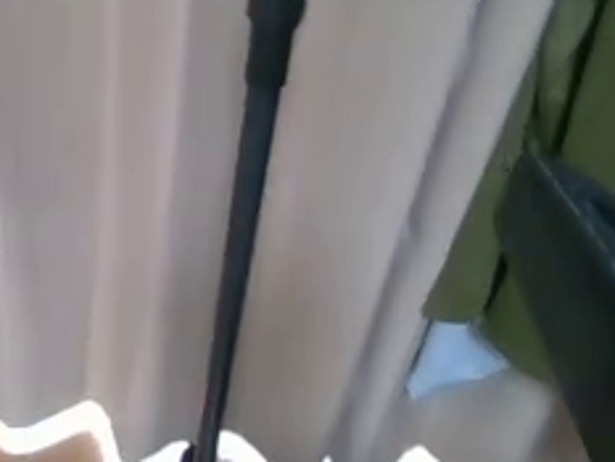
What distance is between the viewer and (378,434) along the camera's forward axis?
3.650 ft

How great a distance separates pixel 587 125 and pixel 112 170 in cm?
44.2

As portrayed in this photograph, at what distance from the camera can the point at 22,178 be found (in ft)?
2.810

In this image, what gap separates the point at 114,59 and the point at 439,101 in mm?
291

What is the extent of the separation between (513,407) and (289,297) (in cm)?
29.6

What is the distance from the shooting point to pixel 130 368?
1090 millimetres

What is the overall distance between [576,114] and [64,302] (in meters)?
0.605

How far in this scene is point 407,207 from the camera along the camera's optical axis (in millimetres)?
854

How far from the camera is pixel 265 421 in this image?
118.9 centimetres

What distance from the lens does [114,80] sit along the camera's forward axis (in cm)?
80.8

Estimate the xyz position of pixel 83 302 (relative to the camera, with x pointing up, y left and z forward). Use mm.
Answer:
(-87, 276, 1039)

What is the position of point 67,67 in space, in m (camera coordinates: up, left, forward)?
(0.154, 0.224, 0.786)

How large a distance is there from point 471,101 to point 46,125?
389 mm

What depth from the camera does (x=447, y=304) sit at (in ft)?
3.005

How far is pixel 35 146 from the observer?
0.834 metres

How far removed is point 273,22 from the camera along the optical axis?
52.0cm

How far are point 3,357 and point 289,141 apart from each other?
0.480 meters

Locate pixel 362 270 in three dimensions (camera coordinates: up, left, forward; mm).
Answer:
(-40, -52, 928)

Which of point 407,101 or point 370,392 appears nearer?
point 407,101
